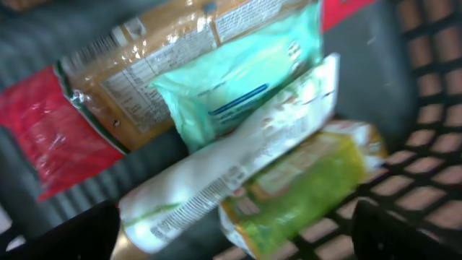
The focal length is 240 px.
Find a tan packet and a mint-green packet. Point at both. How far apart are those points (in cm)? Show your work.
Tan packet: at (145, 66), depth: about 15.8 cm
Mint-green packet: at (231, 80), depth: about 16.9 cm
Offset in the image plane: about 5.9 cm
Depth offset = 16.9 - 15.8 = 1.1 cm
Distance = sqrt(offset in the image plane^2 + depth offset^2) = sqrt(5.9^2 + 1.1^2) = 6.0 cm
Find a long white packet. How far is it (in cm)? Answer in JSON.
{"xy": [238, 166], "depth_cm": 16.6}
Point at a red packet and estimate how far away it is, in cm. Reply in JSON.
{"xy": [50, 137], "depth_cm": 14.3}
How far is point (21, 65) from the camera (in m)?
0.167
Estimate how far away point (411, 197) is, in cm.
17.2
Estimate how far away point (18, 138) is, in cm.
14.1
